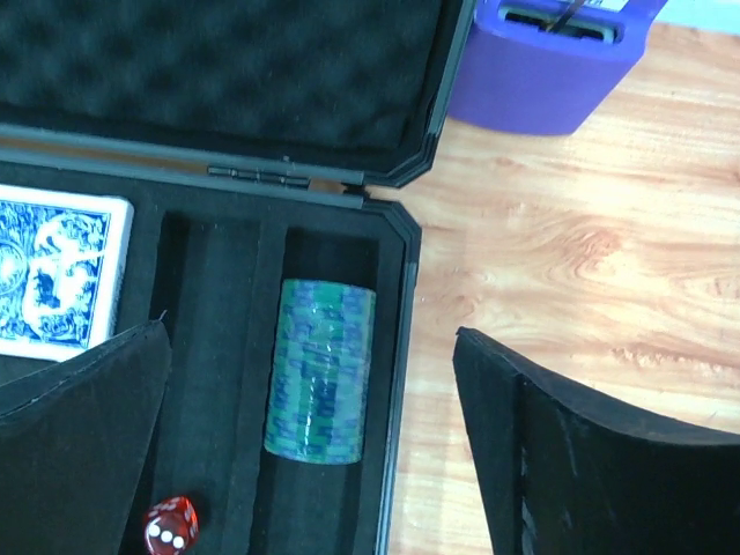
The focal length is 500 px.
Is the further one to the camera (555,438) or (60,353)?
(60,353)

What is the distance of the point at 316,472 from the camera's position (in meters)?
0.22

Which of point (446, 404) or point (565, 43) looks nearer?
point (565, 43)

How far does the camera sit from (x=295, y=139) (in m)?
0.21

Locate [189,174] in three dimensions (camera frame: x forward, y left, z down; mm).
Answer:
(201, 76, -43)

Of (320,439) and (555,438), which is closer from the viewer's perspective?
(555,438)

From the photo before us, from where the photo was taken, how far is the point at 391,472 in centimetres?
20.5

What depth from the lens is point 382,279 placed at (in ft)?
0.70

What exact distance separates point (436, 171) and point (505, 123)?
45mm

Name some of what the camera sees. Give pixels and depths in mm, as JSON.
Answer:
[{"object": "green chip roll", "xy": [319, 387], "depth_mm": 188}]

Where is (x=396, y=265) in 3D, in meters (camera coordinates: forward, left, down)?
(0.215, -0.011, -0.005)

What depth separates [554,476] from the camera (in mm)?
83

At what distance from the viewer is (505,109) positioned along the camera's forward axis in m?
0.26

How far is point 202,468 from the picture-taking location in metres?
0.21

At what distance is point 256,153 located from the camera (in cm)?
20.4

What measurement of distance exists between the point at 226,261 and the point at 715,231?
10.89 inches

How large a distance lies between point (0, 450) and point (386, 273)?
159mm

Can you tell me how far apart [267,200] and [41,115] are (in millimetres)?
100
